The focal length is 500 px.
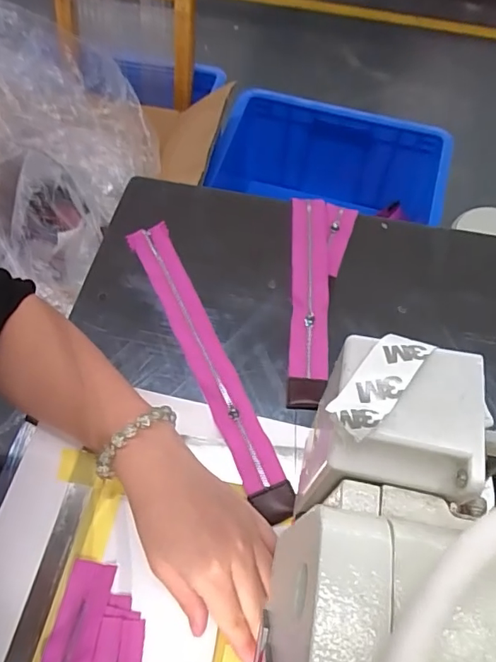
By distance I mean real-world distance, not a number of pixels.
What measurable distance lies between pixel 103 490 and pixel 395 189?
75.5 centimetres

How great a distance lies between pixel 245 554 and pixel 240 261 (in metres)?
0.27

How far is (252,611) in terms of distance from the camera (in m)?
0.31

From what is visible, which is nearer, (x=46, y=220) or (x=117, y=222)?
(x=117, y=222)

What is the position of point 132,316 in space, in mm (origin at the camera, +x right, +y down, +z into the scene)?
(-104, -13, 453)

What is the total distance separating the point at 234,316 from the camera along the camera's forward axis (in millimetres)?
454

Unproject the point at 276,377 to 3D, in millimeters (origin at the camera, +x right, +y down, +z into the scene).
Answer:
(24, 39, 424)

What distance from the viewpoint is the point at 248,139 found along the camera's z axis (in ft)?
2.99

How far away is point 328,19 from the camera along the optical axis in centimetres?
202.6

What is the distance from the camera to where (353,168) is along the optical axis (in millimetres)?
914

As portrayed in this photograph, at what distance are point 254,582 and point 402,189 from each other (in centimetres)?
77.5

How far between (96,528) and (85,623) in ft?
0.20

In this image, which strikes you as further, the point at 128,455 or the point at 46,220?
the point at 46,220

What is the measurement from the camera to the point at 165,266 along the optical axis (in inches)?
18.88

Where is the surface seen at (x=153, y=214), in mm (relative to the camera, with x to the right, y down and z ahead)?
(-94, -116, 499)

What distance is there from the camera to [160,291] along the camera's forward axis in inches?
18.19

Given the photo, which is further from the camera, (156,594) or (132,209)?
(132,209)

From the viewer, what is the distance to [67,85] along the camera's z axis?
0.81 meters

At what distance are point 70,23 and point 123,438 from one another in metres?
0.87

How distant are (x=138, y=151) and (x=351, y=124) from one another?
0.36 meters

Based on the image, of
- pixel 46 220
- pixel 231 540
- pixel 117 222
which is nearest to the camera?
pixel 231 540

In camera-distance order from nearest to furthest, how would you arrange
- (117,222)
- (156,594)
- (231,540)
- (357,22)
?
1. (231,540)
2. (156,594)
3. (117,222)
4. (357,22)

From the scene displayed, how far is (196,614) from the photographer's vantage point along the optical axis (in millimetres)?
325
